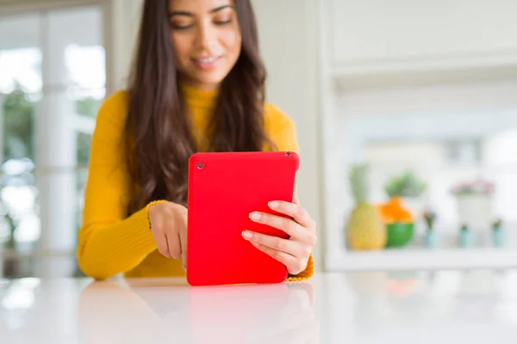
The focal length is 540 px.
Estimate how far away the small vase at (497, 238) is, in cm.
249.4
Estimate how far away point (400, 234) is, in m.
2.506
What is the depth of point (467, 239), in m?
2.520
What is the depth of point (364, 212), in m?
2.404
